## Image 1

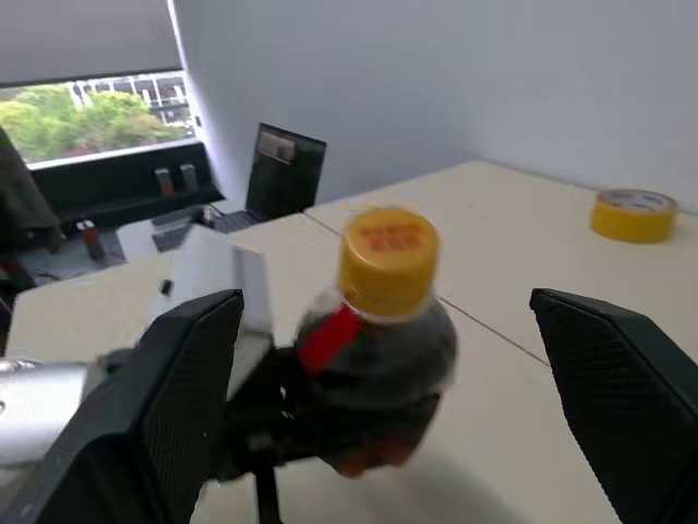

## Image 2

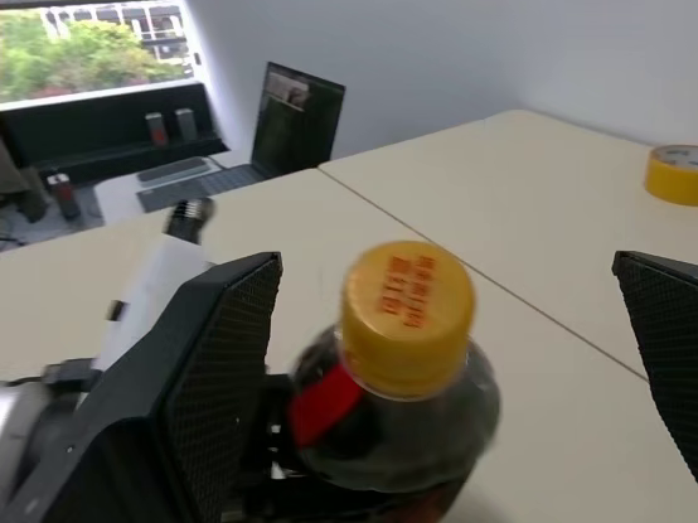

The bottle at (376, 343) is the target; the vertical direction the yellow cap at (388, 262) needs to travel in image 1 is down.
